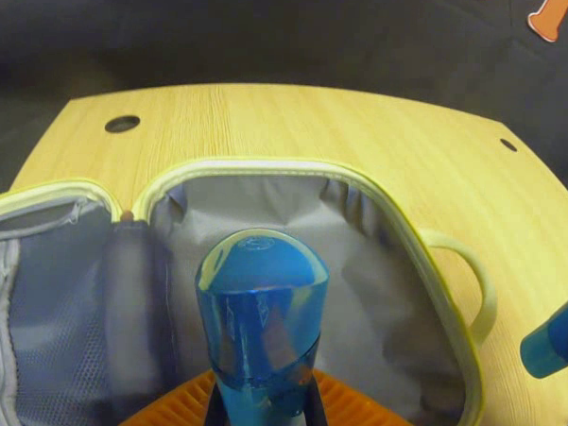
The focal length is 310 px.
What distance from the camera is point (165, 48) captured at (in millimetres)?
408

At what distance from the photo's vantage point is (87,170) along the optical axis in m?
0.34

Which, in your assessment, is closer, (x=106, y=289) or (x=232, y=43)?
(x=106, y=289)

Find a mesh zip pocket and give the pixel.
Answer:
(42,303)

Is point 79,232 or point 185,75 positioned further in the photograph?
point 185,75

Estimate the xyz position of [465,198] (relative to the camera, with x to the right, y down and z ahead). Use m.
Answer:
(0.283, -0.032, 0.412)

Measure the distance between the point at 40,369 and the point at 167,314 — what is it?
114 mm

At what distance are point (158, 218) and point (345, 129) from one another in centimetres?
36.5

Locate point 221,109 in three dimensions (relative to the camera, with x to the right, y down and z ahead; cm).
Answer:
(-10.4, -20.5, 48.5)

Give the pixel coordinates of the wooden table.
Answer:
[326, 124]

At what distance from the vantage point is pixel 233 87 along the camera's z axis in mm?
548

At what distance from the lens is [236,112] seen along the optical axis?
0.48m

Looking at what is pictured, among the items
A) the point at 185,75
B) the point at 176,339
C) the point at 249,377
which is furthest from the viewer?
the point at 185,75

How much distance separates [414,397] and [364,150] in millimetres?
386

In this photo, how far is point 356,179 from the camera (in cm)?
27.9

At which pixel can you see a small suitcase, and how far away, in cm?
(316,173), 28.2 cm

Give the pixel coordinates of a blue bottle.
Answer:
[261, 322]

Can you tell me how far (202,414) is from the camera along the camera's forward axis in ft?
0.29

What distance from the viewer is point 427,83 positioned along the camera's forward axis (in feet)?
1.86

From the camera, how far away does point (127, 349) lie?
137 mm

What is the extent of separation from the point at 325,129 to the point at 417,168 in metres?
0.16
